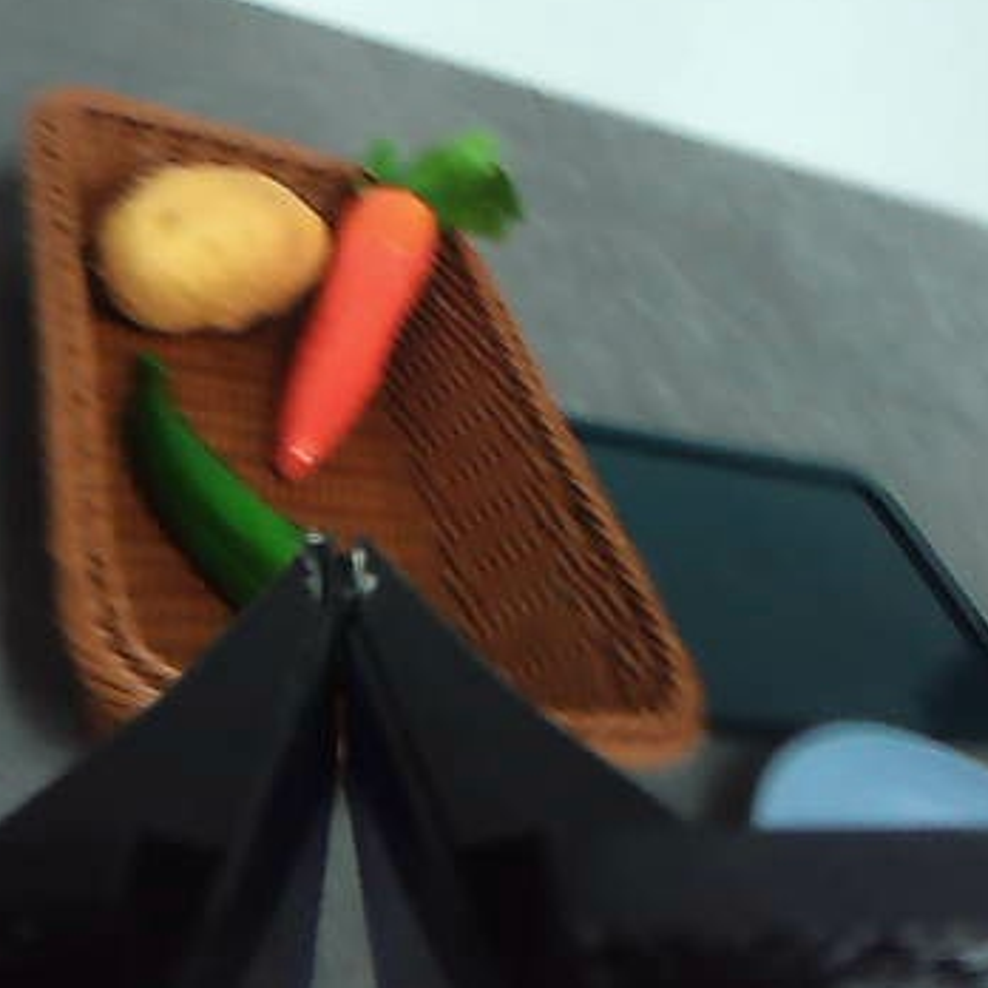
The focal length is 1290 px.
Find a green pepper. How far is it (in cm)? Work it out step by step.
Pixel: (208, 486)
Opposite edges: (156, 513), (221, 458)
Span in pixels = sqrt((221 - 156)**2 + (513 - 458)**2) = 85 px
Real span ~ 2.7 cm
Depth = focal length * real span / span in pixels = 1290 * 2.7 / 85 = 41.0 cm
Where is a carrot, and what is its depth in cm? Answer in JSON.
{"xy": [353, 325], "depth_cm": 48.0}
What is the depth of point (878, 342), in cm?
82.7
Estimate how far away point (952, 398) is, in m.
0.804
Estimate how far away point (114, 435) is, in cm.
43.8
